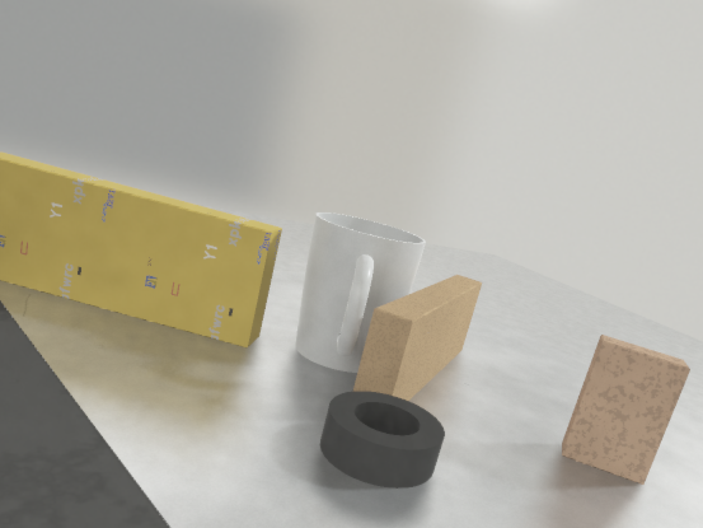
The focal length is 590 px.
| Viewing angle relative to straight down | 79 degrees |
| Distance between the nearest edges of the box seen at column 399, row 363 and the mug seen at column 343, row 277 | 6 mm |
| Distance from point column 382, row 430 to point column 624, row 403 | 132 mm |
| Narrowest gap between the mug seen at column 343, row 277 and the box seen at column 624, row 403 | 117 mm |
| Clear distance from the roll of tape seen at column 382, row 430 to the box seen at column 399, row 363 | 4 mm |
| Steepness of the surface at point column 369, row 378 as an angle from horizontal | 90 degrees |
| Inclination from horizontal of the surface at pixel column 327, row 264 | 87 degrees |
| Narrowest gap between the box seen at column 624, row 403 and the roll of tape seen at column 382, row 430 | 87 mm |
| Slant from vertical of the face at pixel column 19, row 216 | 0 degrees |
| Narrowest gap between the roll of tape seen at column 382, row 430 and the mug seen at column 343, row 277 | 36 mm |
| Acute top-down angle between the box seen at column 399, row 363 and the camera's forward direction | 22 degrees |
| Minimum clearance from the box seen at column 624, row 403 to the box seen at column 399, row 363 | 90 mm |
